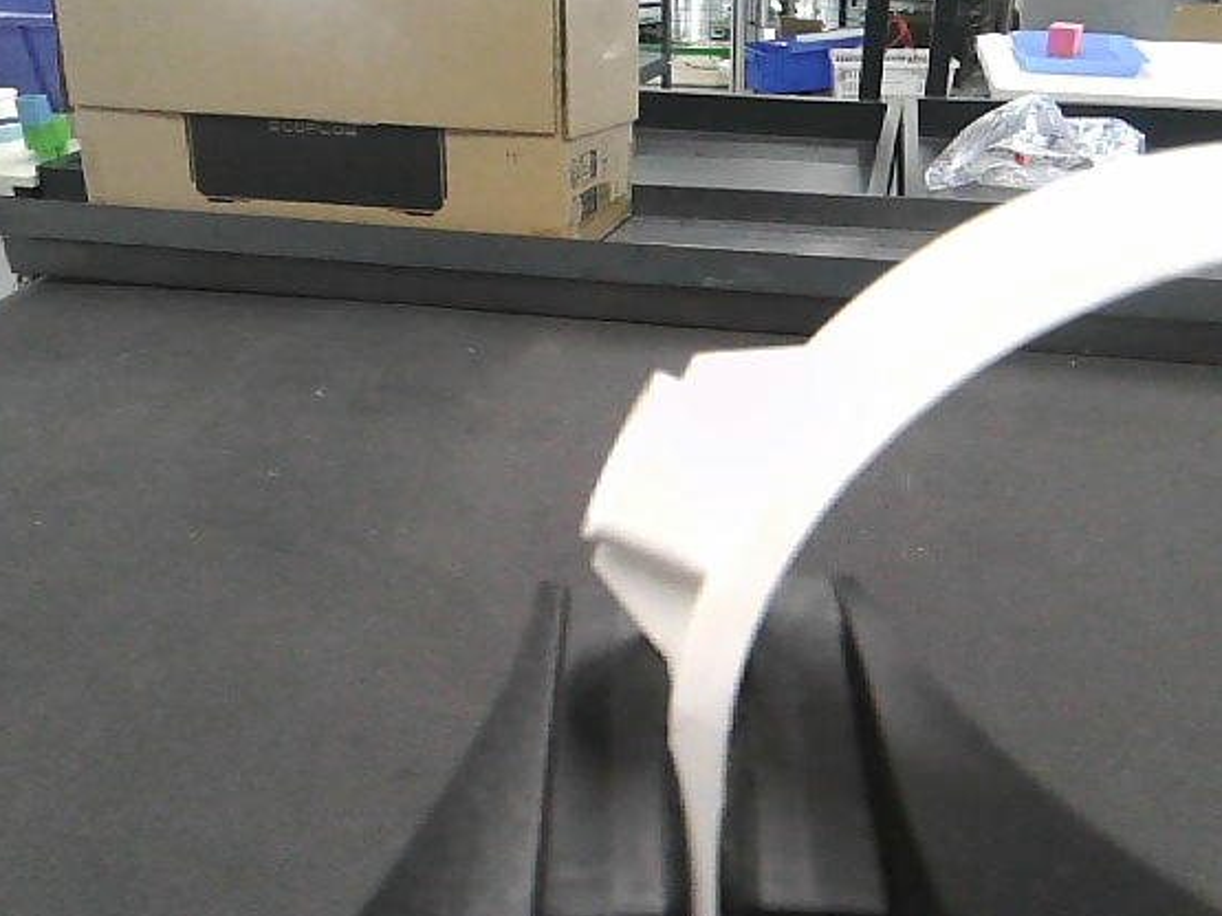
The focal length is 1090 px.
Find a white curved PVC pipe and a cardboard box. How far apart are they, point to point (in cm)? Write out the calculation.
White curved PVC pipe: at (734, 456), depth ≈ 10.0 cm
Cardboard box: at (313, 93), depth ≈ 94.6 cm
Difference across the image ≈ 41.5 cm
Depth difference = 94.6 − 10.0 = 84.6 cm
Distance = √(difference across the image² + depth difference²) = √(41.5² + 84.6²) = 94.2 cm
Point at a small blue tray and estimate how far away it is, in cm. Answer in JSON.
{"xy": [1106, 51], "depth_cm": 211.9}
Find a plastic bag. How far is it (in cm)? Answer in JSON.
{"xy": [1018, 148], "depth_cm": 155.9}
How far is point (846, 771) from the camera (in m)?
0.08
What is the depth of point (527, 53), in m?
0.90
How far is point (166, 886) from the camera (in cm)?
46.8
